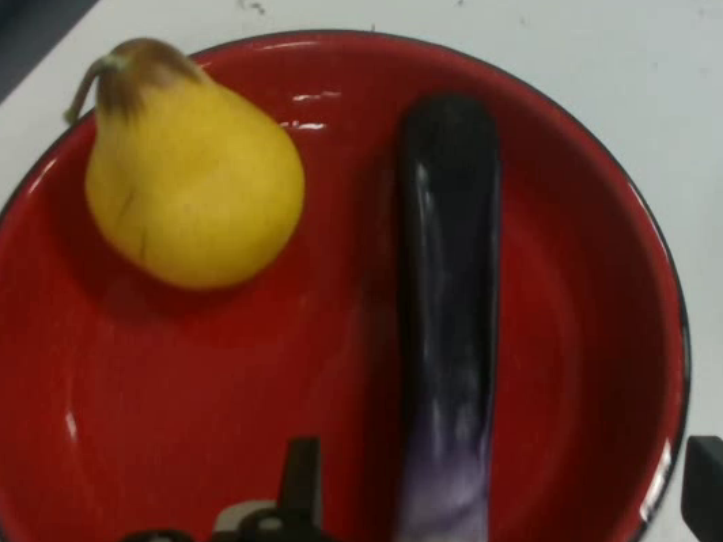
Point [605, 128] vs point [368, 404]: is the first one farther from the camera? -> Yes.
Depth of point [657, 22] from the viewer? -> 14.7 in.
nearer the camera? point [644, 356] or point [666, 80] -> Point [644, 356].
